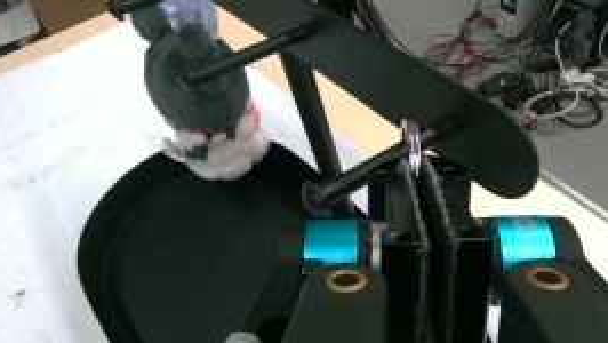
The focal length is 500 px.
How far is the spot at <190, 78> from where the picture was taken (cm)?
15.2 centimetres
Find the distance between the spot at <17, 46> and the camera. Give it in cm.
197.1 centimetres
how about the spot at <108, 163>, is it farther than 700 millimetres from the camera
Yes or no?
No
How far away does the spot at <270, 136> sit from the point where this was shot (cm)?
41.7 centimetres
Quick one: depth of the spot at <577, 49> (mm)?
1369 millimetres
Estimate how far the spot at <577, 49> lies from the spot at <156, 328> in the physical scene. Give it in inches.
57.1 inches
